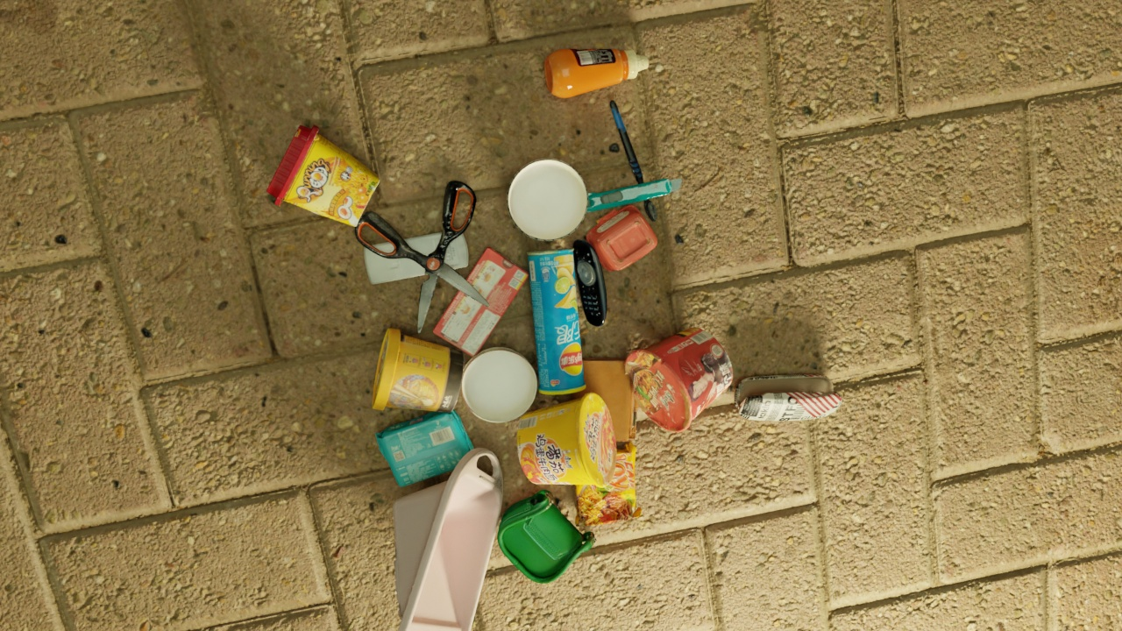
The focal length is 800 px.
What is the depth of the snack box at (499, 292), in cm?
120.2
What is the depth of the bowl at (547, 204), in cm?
116.4
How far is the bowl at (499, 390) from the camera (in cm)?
120.9
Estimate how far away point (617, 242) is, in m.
1.14
